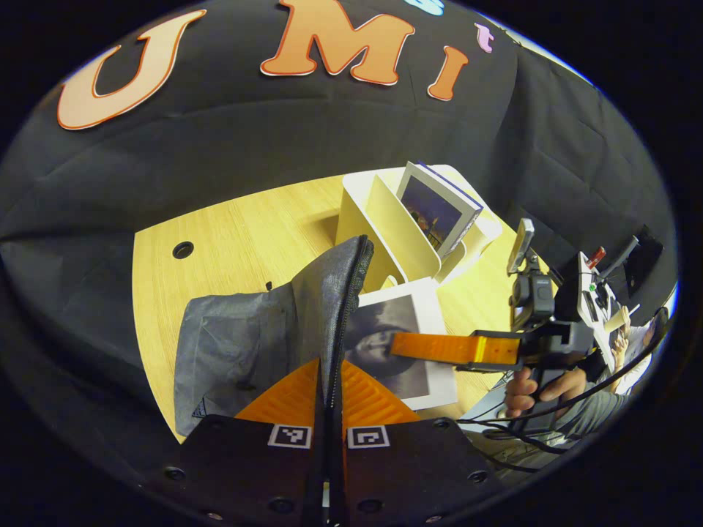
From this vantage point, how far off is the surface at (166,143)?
Roughly 316 millimeters from the viewpoint.
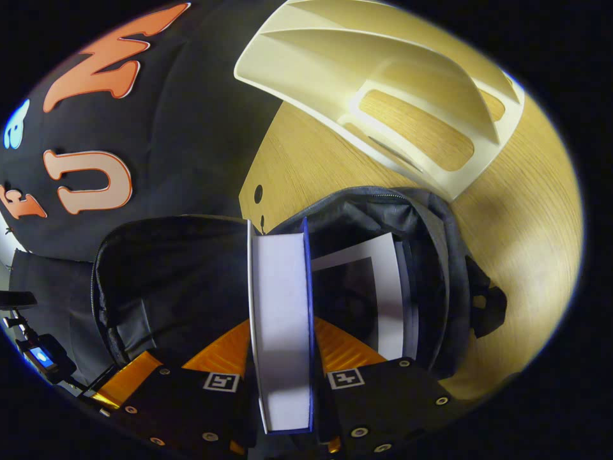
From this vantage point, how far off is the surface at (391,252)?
Roughly 178 millimeters from the viewpoint.
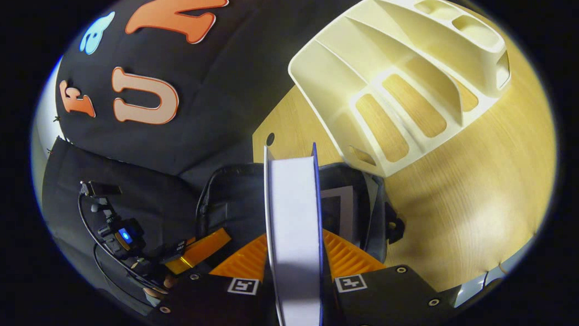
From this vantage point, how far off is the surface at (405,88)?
Roughly 271 millimeters from the viewpoint.
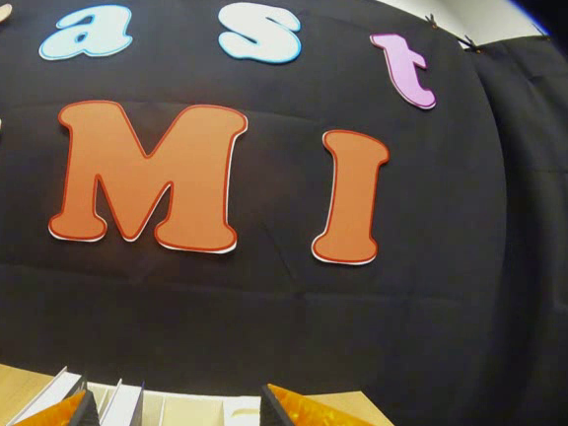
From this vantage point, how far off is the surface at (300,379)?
Roughly 630 millimeters from the viewpoint.
